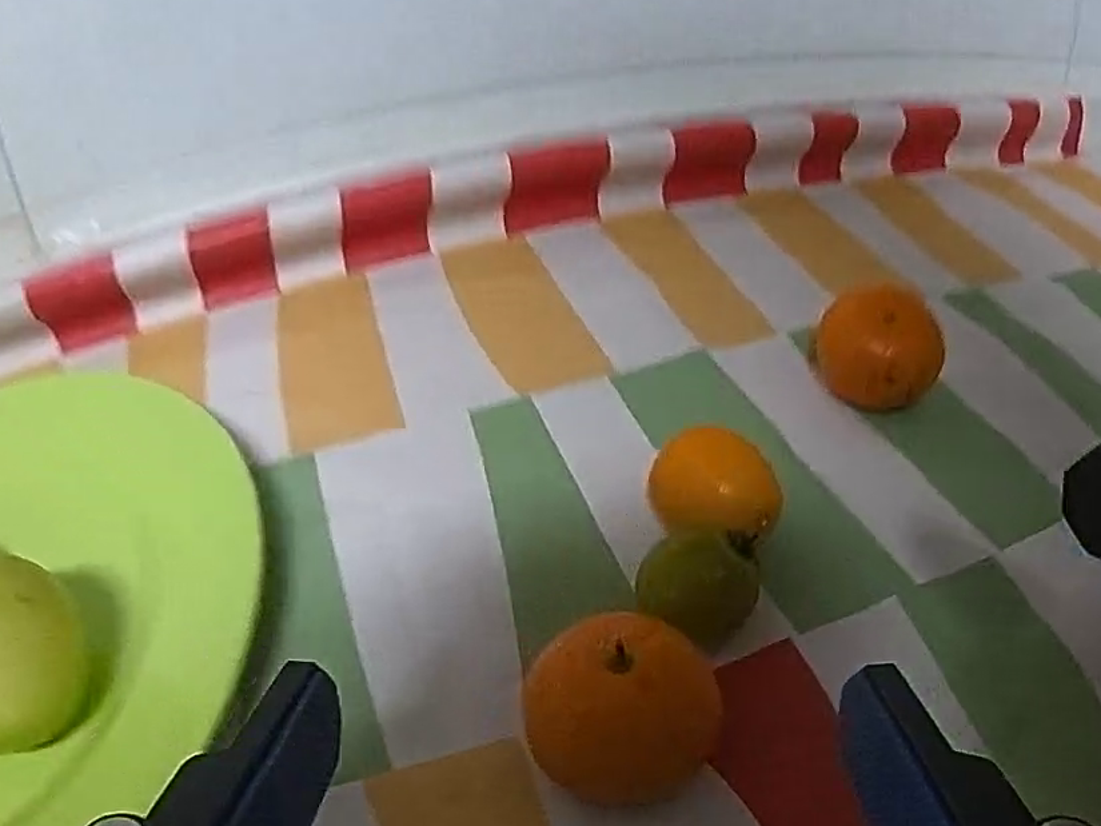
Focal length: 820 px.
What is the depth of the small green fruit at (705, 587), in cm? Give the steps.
Real span ~ 2.8 cm
Edge pixels: (648, 553), (750, 614)
Span in the image = sqrt((750 - 648)**2 + (614 - 553)**2) = 119 px
Distance = focal length * real span / span in the image = 820 * 2.8 / 119 = 19.3 cm
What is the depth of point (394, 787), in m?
0.168
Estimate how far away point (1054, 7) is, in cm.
39.0
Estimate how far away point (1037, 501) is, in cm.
22.5
